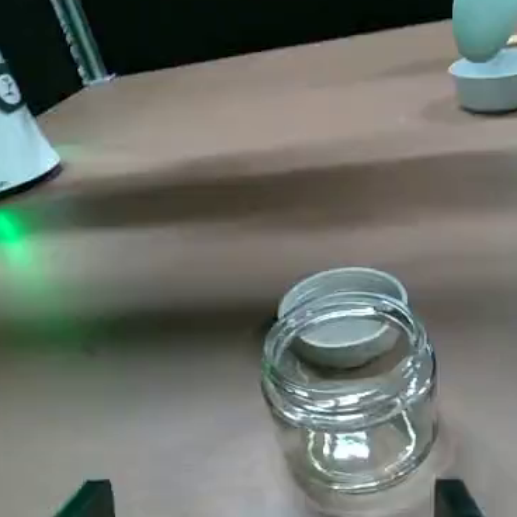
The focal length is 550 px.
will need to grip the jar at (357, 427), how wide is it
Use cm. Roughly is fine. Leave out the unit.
8
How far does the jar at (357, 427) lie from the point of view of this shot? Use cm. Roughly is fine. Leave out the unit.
24
